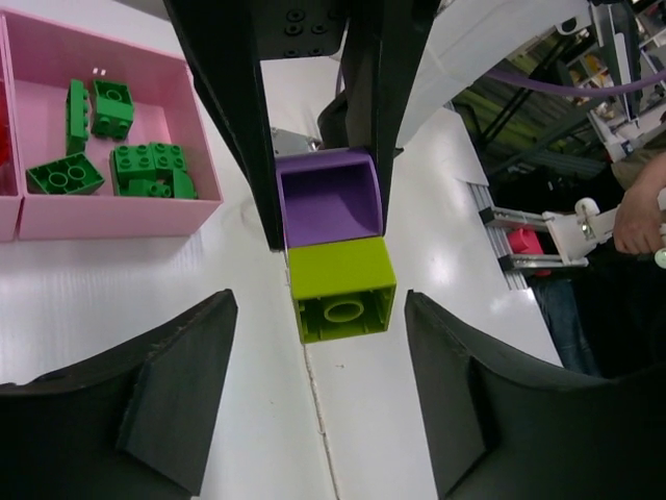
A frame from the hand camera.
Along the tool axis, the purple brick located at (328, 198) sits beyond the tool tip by 2.2 centimeters.
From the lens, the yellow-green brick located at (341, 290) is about 12.2 centimeters away.
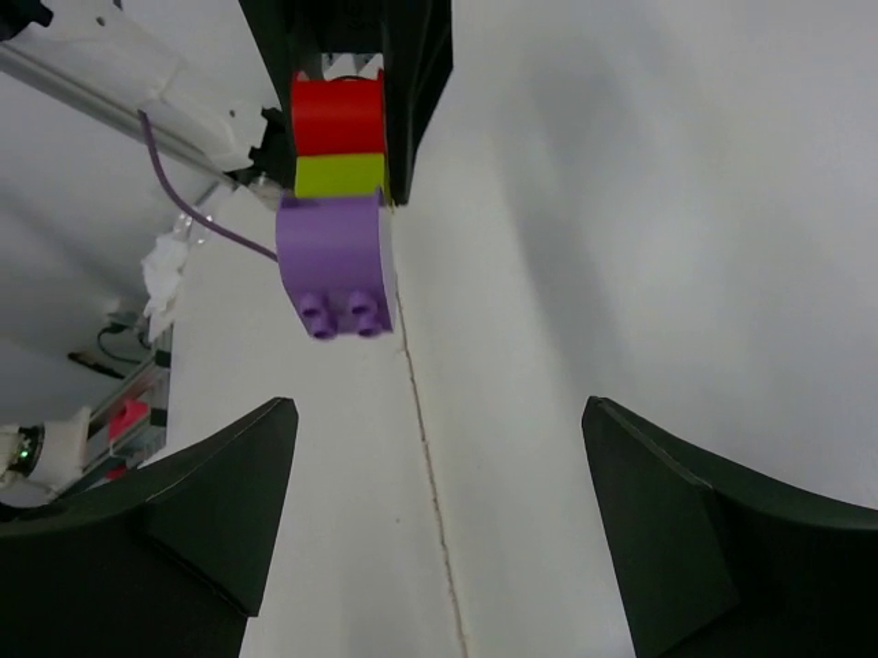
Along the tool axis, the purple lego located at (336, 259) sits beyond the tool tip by 4.6 centimeters.
